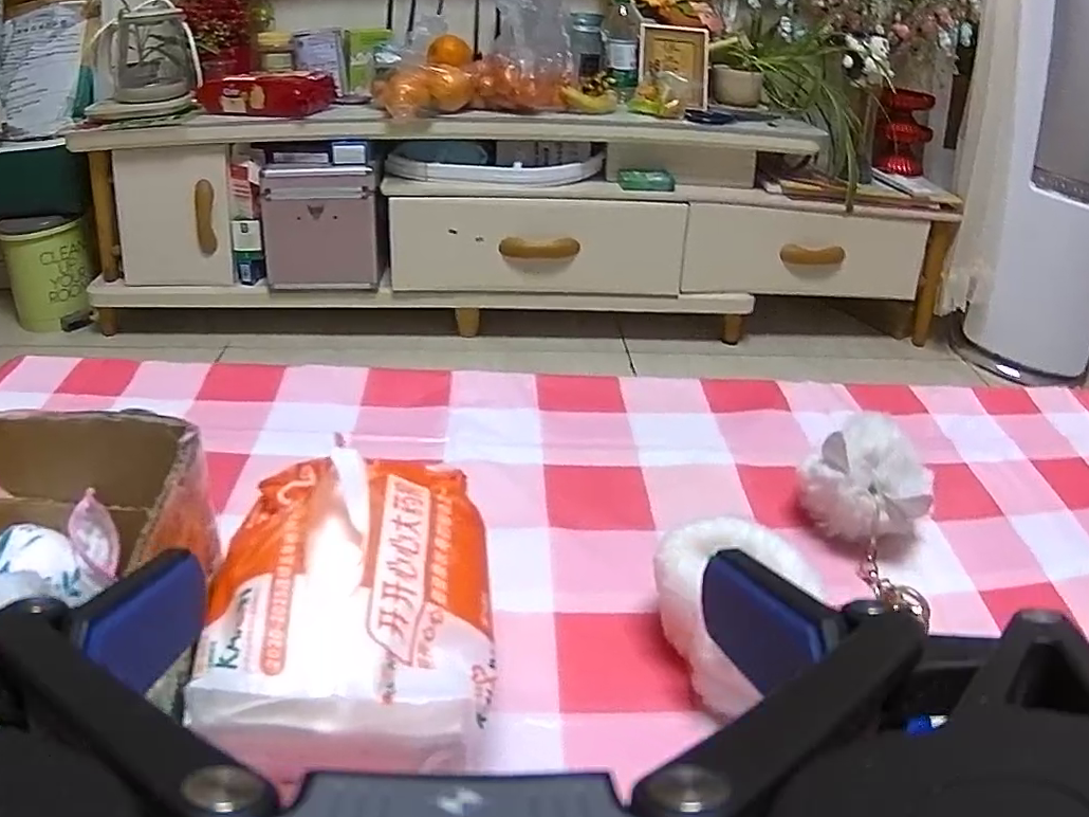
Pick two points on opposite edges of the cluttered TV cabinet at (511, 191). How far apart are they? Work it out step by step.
True size: about 33.2 cm
Endpoints: (510, 308), (513, 114)
Size in the image = sqrt((513 - 510)^2 + (308 - 114)^2) = 194 px
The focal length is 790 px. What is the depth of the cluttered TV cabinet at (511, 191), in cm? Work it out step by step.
Distance = focal length * true size / size in the image = 790 * 33.2 / 194 = 135.2 cm
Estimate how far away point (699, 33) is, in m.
1.285
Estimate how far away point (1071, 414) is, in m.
0.423
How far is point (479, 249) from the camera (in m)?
1.321
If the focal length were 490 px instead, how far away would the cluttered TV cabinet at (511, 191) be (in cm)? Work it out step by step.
Distance = focal length * true size / size in the image = 490 * 33.2 / 194 = 83.9 cm
